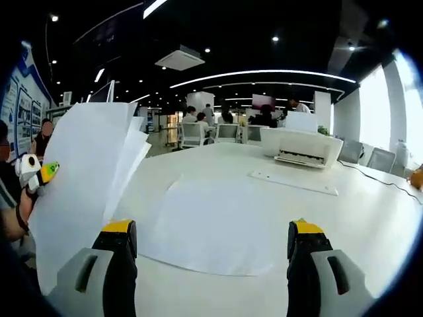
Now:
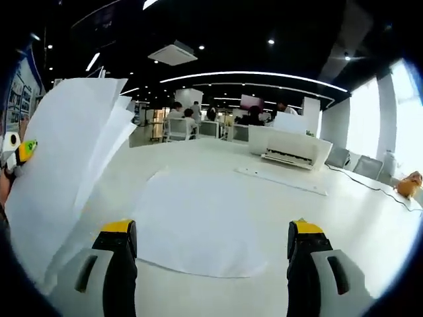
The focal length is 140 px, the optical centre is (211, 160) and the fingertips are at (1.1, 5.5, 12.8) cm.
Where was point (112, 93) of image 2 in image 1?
[124, 117]
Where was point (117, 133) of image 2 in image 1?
[134, 154]
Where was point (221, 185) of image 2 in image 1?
[234, 191]
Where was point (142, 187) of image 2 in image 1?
[162, 197]
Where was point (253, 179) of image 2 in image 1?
[265, 183]
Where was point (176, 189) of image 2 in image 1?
[192, 197]
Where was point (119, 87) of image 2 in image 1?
[131, 110]
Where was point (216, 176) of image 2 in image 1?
[230, 182]
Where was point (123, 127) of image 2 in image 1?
[139, 148]
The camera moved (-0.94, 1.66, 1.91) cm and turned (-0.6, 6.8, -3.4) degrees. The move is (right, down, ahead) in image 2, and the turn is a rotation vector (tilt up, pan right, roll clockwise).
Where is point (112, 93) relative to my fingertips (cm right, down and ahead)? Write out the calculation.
Match in image 1: (124, 117)
Lens distortion: too large to triangulate
Depth by eye ≈ 13.5 cm
Right of the camera ≈ -13.4 cm
Down from the camera ≈ -9.0 cm
Offset = (right, down, depth) − fingertips = (-13.4, -9.0, 13.5) − (1.1, 5.5, 12.8) = (-14.5, -14.5, 0.7) cm
If I closed now, would that point be between the fingertips? no
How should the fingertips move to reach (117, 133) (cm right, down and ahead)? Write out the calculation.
Match in image 1: (134, 154)
Lens distortion: too large to triangulate
Depth by eye ≈ 13.6 cm
Right of the camera ≈ -11.2 cm
Down from the camera ≈ -3.2 cm
Offset = (right, down, depth) − fingertips = (-11.2, -3.2, 13.6) − (1.1, 5.5, 12.8) = (-12.3, -8.7, 0.8) cm
If I closed now, would that point be between the fingertips? no
